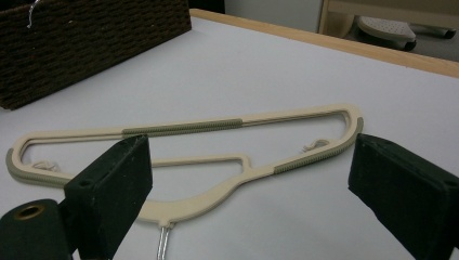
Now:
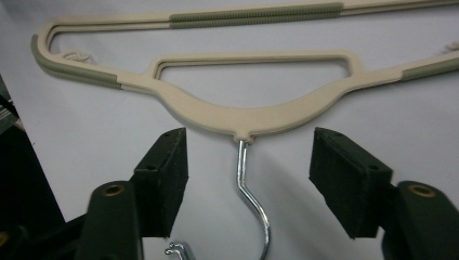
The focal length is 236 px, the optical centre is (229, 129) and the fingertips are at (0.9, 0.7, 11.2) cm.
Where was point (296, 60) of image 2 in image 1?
[208, 161]
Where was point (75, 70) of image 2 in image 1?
[41, 178]
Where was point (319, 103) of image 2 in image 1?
[219, 194]
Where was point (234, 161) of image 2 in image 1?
[158, 244]
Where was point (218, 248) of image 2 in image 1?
out of view
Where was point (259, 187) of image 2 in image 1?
out of view
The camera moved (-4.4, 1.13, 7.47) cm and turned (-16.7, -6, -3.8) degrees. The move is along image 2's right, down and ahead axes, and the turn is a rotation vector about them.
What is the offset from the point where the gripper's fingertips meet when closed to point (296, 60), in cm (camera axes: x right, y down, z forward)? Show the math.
Same point in image 1: (208, 161)
Lens distortion: small
With the camera's turn undone = (208, 161) rotated by (16.7, 6, 3.8) degrees = (233, 91)
Parallax in x = 233 − 296 = -63 px
Pixels from centre = 233 − 229 = 4 px
Depth = (focal length × move right − pixels from centre × move ahead) / parallax = (236 × (-4.4) − 4 × 7.47) / (-63) = (-1038.4 − 29.88) / (-63) = -1068.28 / (-63) = 17.0 cm
Right of the camera = (x − centre x) × depth / focal length = (296 − 229) × 17.0 / 236 = 4.8 cm
Down from the camera = (y − centre y) × depth / focal length = (60 − 129) × 17.0 / 236 = -5.0 cm
From the fingertips = (right, down, depth) − fingertips = (4.8, -5.0, 17.0) − (0.9, 0.7, 11.2) = (3.9, -5.7, 5.8) cm
Between the fingers? no
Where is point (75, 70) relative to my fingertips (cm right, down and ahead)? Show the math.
Same point in image 1: (41, 178)
Lens distortion: small
With the camera's turn undone = (41, 178) rotated by (16.7, 6, 3.8) degrees = (80, 97)
Parallax in y = 97 − 70 = 27 px
Pixels from centre = 97 − 129 = -32 px
Depth = (focal length × move down − pixels from centre × move ahead) / parallax = (236 × 1.13 − (-32) × 7.47) / 27 = (266.68 − (-239.04)) / 27 = 505.72 / 27 = 18.7 cm
Right of the camera = (x − centre x) × depth / focal length = (75 − 229) × 18.7 / 236 = -12.2 cm
Down from the camera = (y − centre y) × depth / focal length = (70 − 129) × 18.7 / 236 = -4.7 cm
From the fingertips = (right, down, depth) − fingertips = (-12.2, -4.7, 18.7) − (0.9, 0.7, 11.2) = (-13.1, -5.4, 7.5) cm
Between the fingers? no
